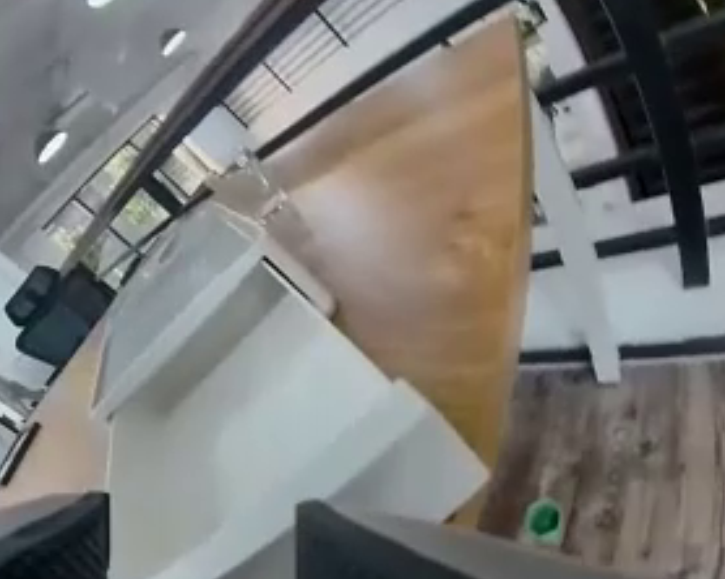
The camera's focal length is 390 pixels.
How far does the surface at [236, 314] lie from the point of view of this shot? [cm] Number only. 27.8
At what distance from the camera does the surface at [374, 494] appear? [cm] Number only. 13.6
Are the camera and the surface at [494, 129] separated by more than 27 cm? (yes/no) Yes
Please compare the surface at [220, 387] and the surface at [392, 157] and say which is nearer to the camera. surface at [220, 387]
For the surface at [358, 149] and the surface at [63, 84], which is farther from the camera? surface at [63, 84]
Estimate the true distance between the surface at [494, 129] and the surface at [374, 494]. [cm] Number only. 31.8
